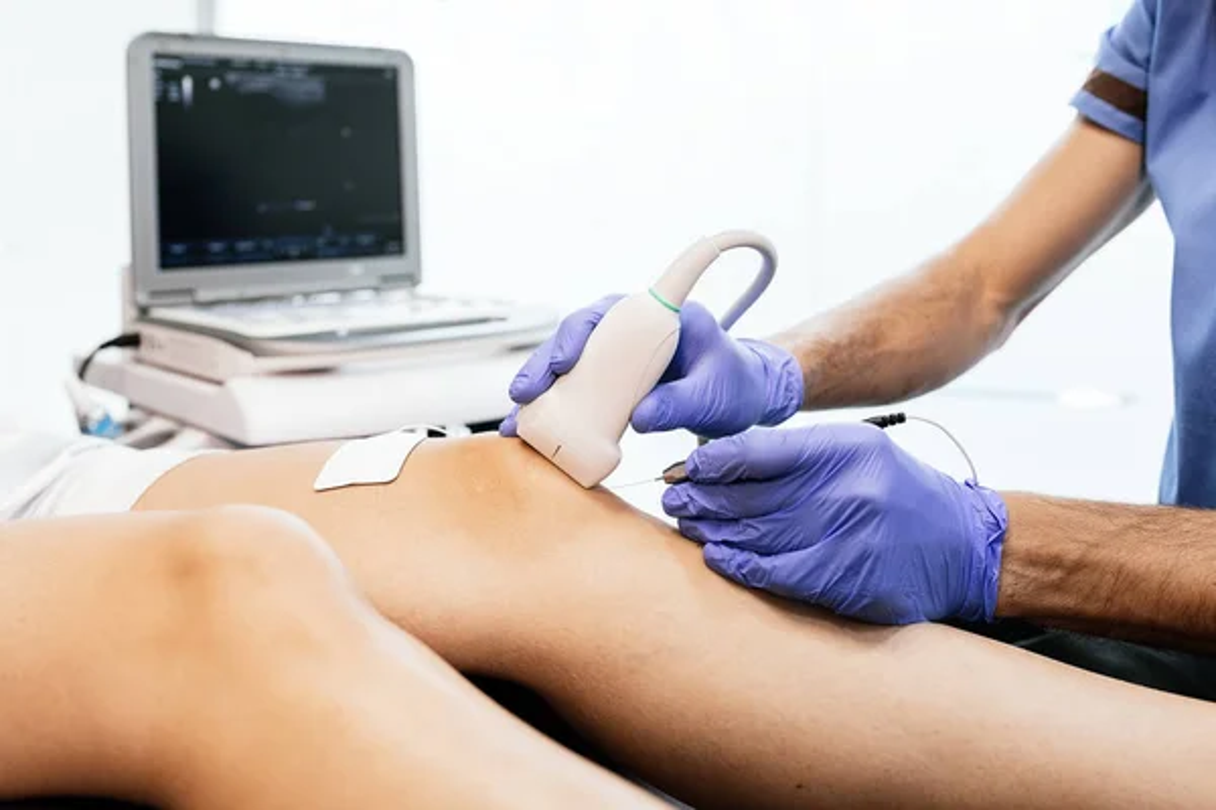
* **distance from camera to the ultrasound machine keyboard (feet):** 4.9
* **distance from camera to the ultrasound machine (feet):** 5.3
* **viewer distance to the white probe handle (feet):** 3.2
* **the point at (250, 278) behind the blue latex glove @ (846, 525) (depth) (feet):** 2.0
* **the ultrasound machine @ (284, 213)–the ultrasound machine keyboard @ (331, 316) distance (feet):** 0.5
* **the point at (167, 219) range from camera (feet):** 5.0
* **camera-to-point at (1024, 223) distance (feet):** 4.4
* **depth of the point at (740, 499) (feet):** 3.2
